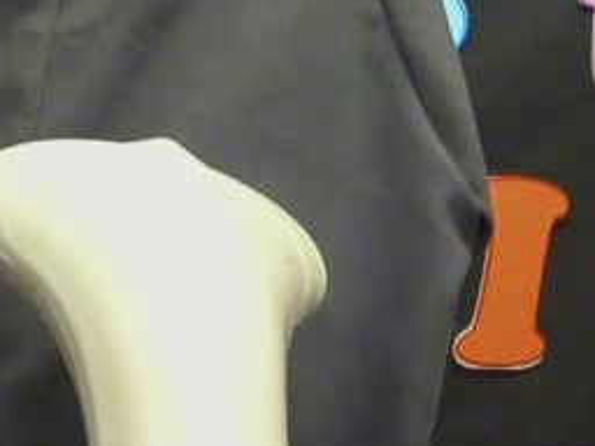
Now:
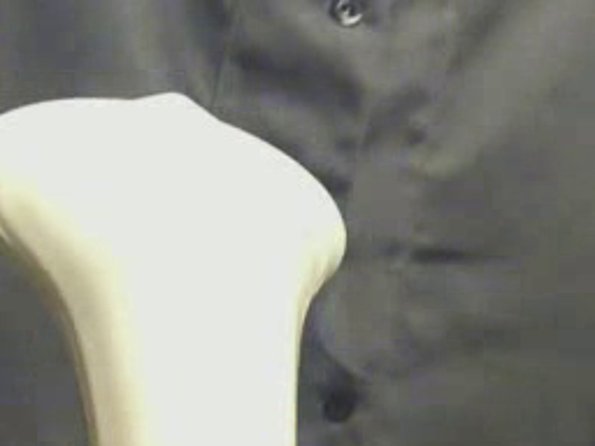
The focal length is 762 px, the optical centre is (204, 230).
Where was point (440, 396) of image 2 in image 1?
out of view
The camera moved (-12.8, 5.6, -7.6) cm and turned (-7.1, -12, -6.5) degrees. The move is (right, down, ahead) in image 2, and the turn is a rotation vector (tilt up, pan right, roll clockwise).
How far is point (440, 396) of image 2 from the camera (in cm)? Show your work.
In image 1: out of view, so can't triangulate
Depth by eye ~ 34.8 cm
